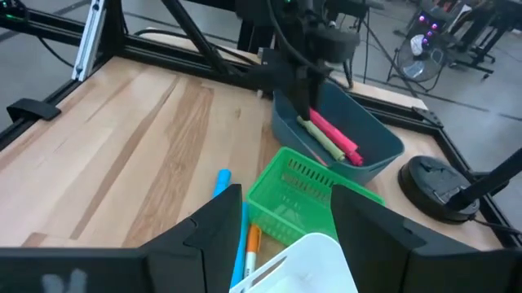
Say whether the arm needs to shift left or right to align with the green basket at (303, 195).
right
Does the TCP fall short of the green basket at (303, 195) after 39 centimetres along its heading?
nope
